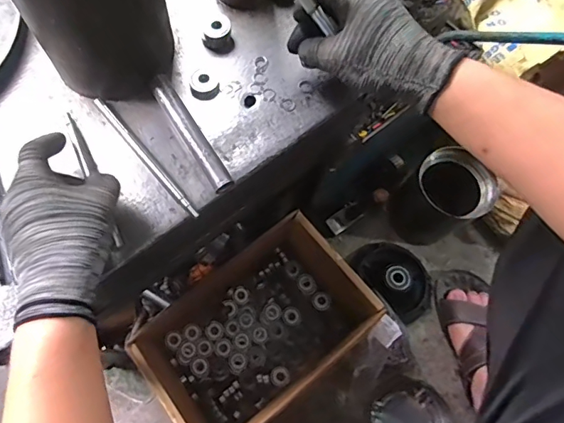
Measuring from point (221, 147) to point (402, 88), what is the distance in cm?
17.6

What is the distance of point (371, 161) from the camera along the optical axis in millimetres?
883

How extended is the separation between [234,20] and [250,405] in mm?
577

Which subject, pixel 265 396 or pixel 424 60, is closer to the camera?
pixel 424 60

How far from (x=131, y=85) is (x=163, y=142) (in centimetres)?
6.6

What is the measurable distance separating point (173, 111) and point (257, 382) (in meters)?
0.503

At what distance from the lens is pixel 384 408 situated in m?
0.825

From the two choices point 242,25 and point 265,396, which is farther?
point 265,396

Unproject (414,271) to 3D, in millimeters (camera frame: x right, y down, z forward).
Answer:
(228, 104, 884)

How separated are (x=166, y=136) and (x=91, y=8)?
14.4cm

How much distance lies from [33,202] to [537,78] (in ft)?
2.879

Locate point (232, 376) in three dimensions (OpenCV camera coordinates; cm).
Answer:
(-8.7, 27.0, 78.8)

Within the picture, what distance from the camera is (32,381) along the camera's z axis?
285 millimetres

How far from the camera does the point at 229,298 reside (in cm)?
82.4

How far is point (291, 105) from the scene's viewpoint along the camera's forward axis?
0.478 metres

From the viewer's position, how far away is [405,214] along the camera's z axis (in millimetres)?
920

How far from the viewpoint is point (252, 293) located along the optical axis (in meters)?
0.825

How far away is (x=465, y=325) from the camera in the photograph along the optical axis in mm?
841

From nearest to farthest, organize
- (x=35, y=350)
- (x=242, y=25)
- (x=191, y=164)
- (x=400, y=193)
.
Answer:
(x=35, y=350)
(x=191, y=164)
(x=242, y=25)
(x=400, y=193)

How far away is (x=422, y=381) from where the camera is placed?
838mm

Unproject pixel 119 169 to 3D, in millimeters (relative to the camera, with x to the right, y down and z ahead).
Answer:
(-162, -42, 441)

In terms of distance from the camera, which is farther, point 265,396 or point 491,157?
point 265,396

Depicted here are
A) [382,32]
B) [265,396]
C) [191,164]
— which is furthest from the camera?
[265,396]
